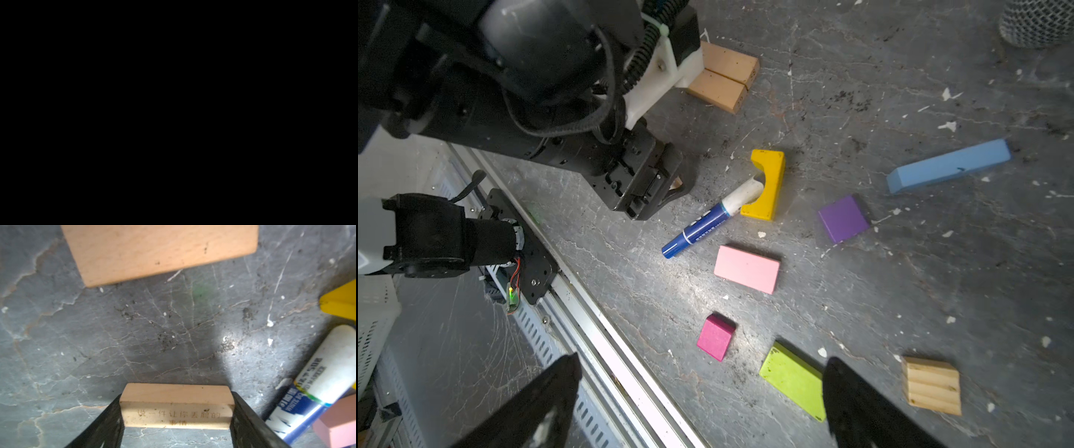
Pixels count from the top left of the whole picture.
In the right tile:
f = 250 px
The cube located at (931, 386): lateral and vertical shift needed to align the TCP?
171 mm right, 94 mm down
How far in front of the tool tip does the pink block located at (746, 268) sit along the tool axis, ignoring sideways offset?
135 mm
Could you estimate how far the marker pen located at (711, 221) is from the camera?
255 mm
